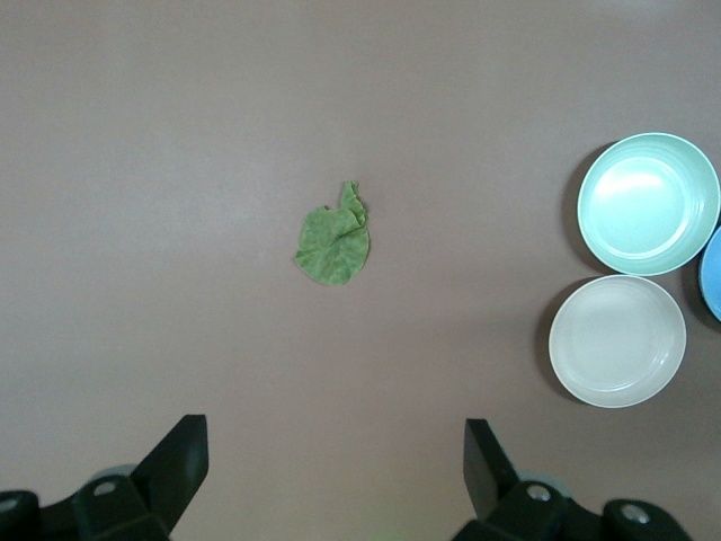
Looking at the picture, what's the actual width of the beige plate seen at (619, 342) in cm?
19.5 centimetres
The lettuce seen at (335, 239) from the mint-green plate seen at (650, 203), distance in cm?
45.7 centimetres
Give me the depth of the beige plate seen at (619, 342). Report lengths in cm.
64.5 centimetres
